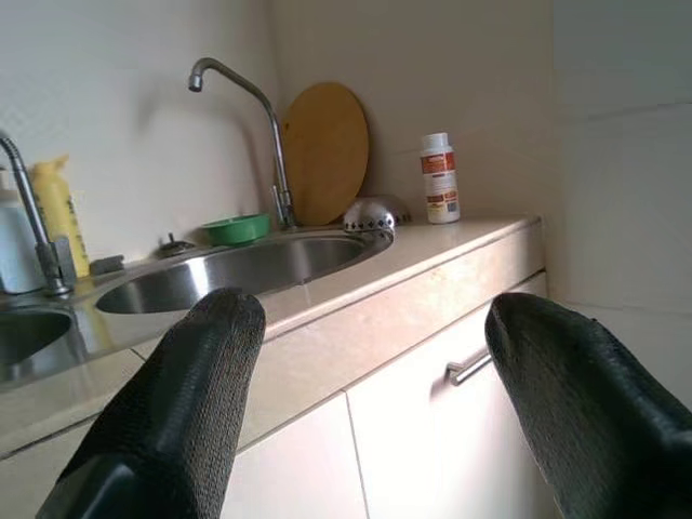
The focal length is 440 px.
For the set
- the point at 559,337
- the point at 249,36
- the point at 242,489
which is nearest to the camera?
the point at 559,337

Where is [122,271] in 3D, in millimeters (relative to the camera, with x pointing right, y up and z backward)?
(-373, -21, -719)

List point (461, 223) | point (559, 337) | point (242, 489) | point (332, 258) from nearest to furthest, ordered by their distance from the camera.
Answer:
point (559, 337) < point (242, 489) < point (461, 223) < point (332, 258)

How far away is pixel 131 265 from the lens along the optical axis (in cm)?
75.6

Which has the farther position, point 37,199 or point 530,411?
point 37,199

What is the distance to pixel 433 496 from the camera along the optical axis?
0.487 meters

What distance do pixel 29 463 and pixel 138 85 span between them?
723mm

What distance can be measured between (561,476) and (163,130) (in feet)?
2.877

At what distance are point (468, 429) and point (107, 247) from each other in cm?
64.8

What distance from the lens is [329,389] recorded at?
0.377 m

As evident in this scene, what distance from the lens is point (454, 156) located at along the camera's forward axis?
69.2cm

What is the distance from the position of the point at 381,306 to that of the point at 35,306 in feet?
1.560

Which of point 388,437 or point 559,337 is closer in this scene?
point 559,337

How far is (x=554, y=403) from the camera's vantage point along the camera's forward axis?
73mm

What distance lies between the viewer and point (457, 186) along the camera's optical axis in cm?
70.1

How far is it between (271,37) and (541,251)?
0.715 meters

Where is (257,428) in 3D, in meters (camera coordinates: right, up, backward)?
(-0.070, -0.129, -0.332)

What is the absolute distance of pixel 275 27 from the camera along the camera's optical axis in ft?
3.027

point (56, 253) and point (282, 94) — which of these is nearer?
point (56, 253)

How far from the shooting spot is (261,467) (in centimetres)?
33.8

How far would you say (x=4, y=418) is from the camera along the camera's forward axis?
0.825 ft

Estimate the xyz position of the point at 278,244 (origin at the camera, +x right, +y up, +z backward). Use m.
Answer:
(-0.129, 0.026, -0.795)

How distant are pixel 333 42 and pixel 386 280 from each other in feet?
1.918
